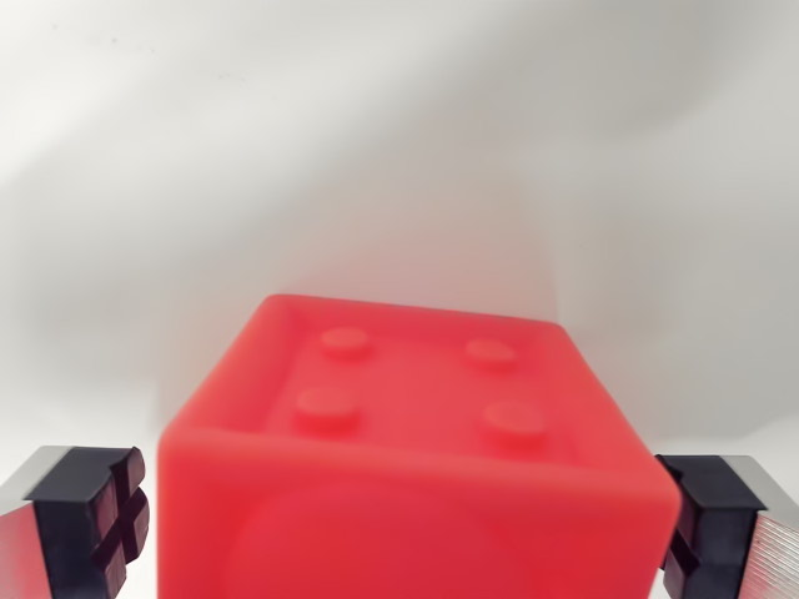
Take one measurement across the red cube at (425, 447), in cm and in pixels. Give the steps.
True span ≈ 5.3 cm
Edges: (160, 447), (644, 447)
Span in the image = 644 - 160 = 484 px
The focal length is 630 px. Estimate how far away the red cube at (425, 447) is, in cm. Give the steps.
Depth = focal length · true span / span in the image = 630 · 5.3 / 484 = 6.9 cm
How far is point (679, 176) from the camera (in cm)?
10.6
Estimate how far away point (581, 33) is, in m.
0.099
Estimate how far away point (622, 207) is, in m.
0.108
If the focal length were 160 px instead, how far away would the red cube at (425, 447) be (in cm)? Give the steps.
Depth = focal length · true span / span in the image = 160 · 5.3 / 484 = 1.8 cm
